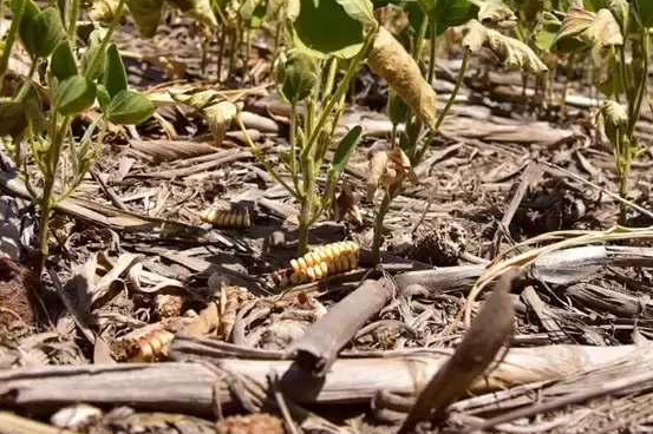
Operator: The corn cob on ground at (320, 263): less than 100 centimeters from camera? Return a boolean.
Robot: True
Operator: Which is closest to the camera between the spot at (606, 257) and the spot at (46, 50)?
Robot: The spot at (46, 50).
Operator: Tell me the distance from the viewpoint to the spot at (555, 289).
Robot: 55.9 centimeters.
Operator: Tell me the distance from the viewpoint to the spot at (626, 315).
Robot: 54.7 centimeters.
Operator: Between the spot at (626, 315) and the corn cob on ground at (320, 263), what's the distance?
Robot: 15.6 centimeters.
